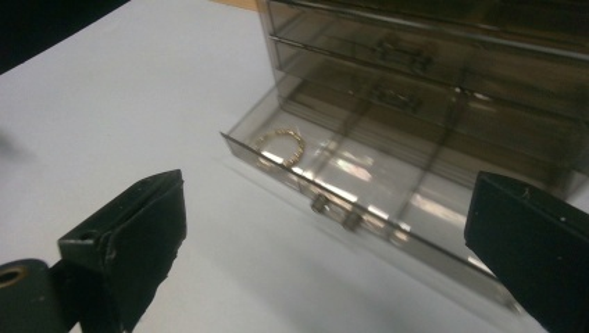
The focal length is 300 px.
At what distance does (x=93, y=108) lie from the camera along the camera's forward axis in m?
0.351

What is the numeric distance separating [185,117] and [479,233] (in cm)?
29.3

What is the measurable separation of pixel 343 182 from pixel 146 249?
7.17 inches

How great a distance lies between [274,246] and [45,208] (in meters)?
0.218

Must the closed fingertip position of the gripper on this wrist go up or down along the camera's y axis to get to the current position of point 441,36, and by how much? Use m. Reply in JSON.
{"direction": "up", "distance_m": 0.077}

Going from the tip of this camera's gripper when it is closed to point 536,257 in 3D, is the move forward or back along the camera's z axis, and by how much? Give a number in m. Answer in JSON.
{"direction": "back", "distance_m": 0.044}

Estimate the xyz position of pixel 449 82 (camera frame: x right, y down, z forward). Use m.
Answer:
(0.092, -0.049, 0.177)

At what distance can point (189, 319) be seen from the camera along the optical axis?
19.3cm

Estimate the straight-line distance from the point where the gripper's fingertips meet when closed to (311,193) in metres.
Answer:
0.108

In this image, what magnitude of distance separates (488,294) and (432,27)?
0.498ft

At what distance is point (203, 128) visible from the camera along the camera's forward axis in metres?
0.300

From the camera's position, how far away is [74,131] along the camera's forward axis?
1.087ft

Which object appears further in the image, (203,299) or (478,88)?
(203,299)

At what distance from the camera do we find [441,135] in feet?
0.800

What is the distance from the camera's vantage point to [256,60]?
0.357m

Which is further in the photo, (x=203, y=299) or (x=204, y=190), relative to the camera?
(x=204, y=190)

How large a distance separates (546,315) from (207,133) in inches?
10.82

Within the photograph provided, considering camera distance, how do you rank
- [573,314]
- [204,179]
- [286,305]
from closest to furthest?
[573,314], [286,305], [204,179]

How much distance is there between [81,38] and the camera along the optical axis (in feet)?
1.560

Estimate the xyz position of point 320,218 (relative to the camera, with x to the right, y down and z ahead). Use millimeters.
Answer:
(19, 38, 221)

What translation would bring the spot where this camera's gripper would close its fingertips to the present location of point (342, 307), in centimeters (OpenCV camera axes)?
(2.1, 7.9, 7.1)

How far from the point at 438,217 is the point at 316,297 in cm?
9.9

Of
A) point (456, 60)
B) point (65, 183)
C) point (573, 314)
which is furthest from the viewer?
point (65, 183)

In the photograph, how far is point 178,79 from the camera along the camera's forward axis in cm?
35.9

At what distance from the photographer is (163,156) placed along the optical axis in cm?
28.5

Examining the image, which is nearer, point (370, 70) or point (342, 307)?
point (342, 307)

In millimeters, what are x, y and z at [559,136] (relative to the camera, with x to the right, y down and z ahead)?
(141, -16, 160)
